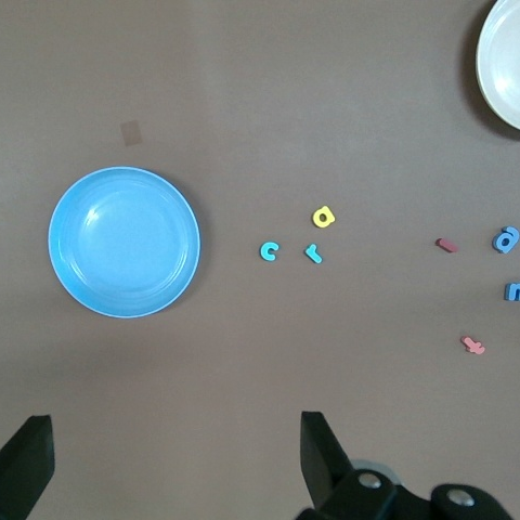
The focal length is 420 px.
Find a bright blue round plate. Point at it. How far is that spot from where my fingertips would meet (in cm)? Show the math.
Where the fingertips would meet: pixel (179, 423), depth: about 16.4 cm
Bright blue round plate: pixel (124, 233), depth: about 56.3 cm
Ahead = object depth - fingertip depth = 56.3 - 16.4 = 39.9 cm
Right of the fingertips: about -9.9 cm
Down from the fingertips: about -10.4 cm
Straight-line distance = sqrt(ahead^2 + right^2 + down^2) = sqrt(39.9^2 + (-9.9)^2 + (-10.4)^2) = 42.4 cm
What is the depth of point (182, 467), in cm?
61.7
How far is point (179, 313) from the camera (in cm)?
58.3
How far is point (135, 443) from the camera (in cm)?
61.2
